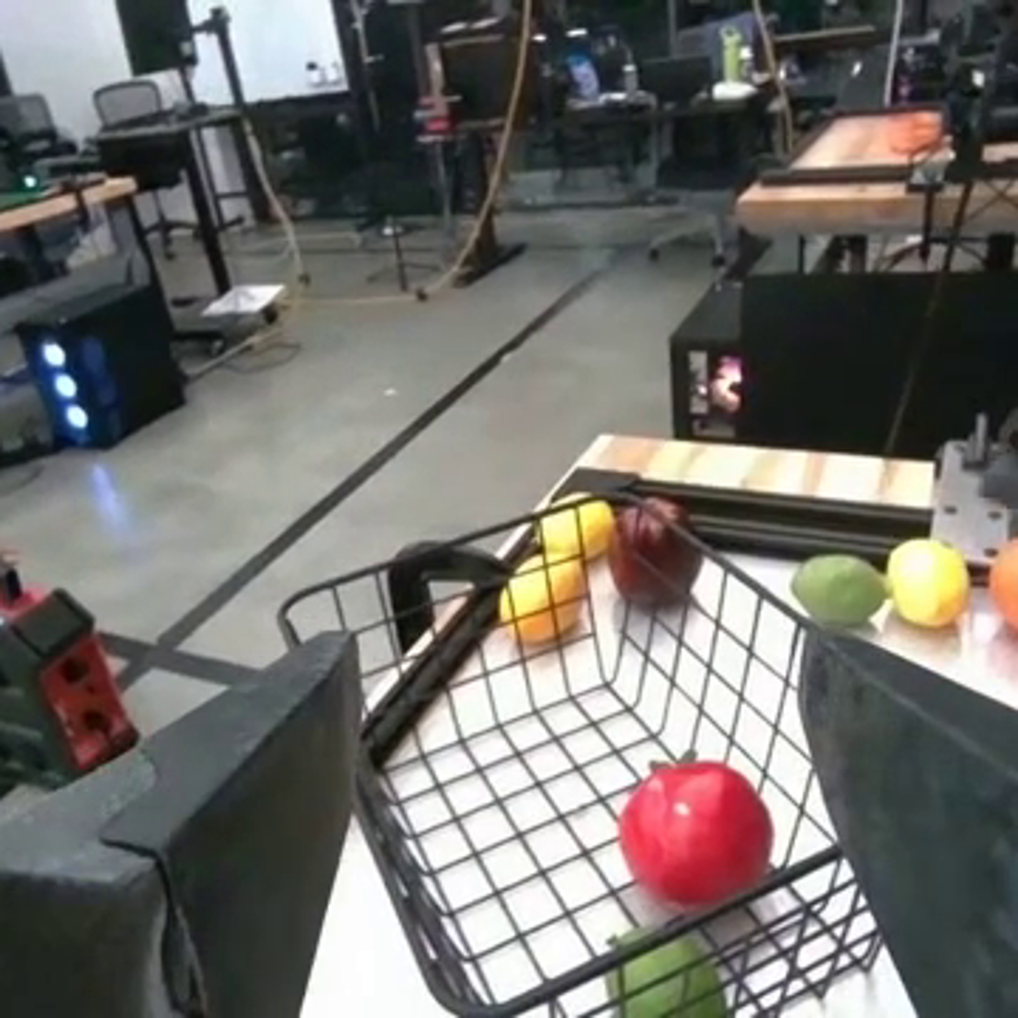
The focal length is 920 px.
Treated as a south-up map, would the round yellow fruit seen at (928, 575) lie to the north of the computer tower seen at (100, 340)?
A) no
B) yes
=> B) yes
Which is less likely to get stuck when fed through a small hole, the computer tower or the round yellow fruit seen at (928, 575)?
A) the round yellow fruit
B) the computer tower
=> A) the round yellow fruit
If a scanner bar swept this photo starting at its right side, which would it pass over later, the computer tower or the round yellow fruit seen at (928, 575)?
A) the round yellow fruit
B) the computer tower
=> B) the computer tower
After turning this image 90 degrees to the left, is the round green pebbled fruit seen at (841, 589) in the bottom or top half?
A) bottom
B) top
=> B) top
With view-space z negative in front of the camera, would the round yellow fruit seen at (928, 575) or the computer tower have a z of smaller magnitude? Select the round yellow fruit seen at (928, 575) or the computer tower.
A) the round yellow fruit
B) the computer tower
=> A) the round yellow fruit
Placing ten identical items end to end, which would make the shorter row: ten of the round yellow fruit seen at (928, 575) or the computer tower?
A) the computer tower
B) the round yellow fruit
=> B) the round yellow fruit
